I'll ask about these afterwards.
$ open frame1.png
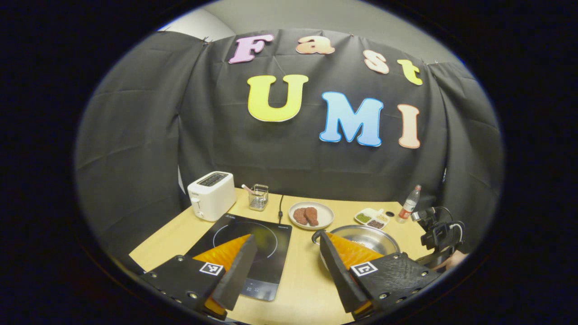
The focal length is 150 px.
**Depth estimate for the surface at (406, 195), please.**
around 0.784 m

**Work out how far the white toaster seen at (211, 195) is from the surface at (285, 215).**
around 0.353 m

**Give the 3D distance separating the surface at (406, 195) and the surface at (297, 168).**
around 0.854 m

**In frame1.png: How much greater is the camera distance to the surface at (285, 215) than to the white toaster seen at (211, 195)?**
around 0.150 m

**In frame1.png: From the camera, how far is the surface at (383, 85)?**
around 0.617 m

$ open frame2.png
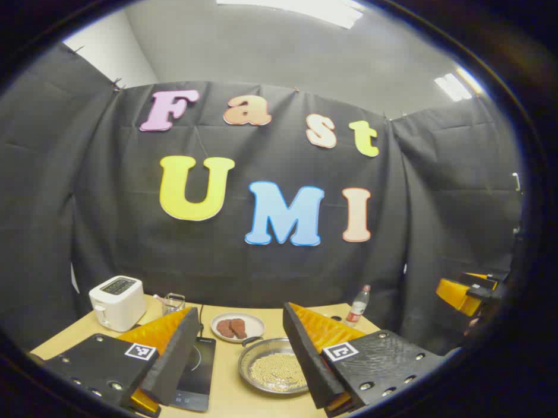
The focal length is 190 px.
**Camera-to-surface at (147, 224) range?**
around 0.709 m

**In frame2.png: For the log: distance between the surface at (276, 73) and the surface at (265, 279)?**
around 1.455 m

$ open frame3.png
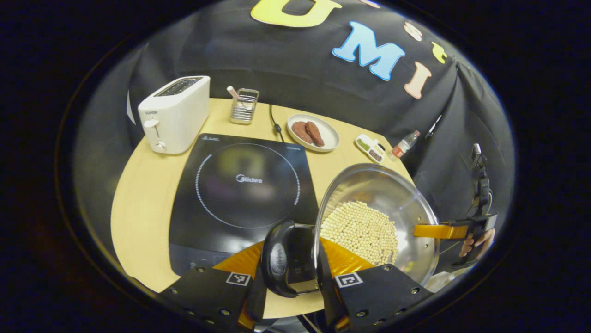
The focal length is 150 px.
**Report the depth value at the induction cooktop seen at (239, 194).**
around 0.258 m

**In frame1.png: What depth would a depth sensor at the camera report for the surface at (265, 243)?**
around 0.404 m

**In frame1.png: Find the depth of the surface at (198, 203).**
around 0.484 m

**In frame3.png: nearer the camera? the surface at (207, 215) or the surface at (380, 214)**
the surface at (207, 215)

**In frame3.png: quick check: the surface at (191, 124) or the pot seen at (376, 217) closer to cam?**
the pot seen at (376, 217)

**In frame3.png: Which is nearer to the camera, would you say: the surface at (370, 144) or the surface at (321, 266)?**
the surface at (321, 266)

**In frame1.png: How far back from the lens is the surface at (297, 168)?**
around 0.814 m

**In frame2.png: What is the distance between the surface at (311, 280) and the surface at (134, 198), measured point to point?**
around 0.997 m

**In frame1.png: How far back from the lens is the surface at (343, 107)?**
around 0.694 m

